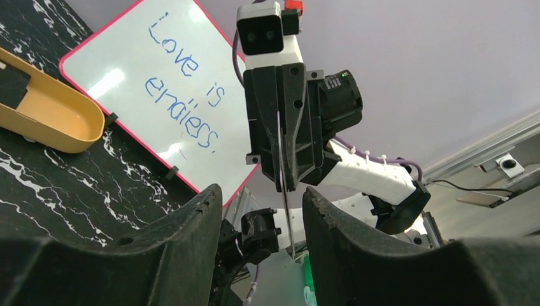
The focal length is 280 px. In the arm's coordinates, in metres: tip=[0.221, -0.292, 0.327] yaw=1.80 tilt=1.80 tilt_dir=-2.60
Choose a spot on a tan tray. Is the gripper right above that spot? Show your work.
Tan tray: at (56, 117)
Going straight down, the gripper lands: below the image
Offset right in the image: about -0.150 m
Offset up in the image: about 0.288 m
Image right, in the arm's axes = (cos(yaw), sin(yaw)) = (cos(1.80), sin(1.80)) = (-0.227, 0.974)
Image up, in the arm's axes = (-sin(yaw), cos(yaw)) = (-0.974, -0.227)
Move = offset right * image right + offset up * image up = -0.150 * (-0.227, 0.974) + 0.288 * (-0.974, -0.227) = (-0.246, -0.211) m
Goal = tip + move = (0.221, -0.292) + (-0.246, -0.211) = (-0.025, -0.503) m
Distance to move = sqrt((-0.246)^2 + (-0.211)^2) = 0.324 m
Lined up (within 0.02 m)? 0.324 >= 0.02, so no
